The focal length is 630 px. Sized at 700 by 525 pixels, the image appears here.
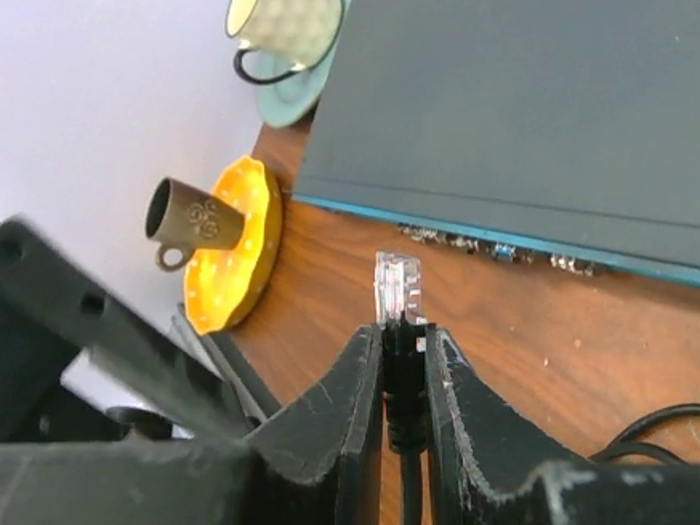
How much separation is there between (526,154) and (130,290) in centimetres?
56.9

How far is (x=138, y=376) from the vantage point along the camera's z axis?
0.20 metres

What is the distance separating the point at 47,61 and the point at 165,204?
180mm

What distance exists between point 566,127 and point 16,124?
570 mm

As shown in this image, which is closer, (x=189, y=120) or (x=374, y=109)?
(x=374, y=109)

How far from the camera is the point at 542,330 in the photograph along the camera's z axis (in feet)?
1.11

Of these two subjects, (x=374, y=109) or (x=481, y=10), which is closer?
(x=481, y=10)

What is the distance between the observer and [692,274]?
0.755 ft

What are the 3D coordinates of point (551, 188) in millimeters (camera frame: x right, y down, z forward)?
(99, -36, 301)

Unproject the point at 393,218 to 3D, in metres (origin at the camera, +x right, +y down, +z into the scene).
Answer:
(0.028, -0.028, 0.407)

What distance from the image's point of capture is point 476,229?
338mm

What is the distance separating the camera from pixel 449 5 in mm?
411

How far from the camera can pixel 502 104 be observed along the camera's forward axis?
13.59 inches

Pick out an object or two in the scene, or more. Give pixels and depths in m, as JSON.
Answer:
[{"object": "plug", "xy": [396, 285], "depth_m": 0.140}]

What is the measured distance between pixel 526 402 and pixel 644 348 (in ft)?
0.25

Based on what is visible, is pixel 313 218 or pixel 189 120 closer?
pixel 313 218

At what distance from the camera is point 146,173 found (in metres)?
0.73

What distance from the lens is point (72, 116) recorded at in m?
0.68
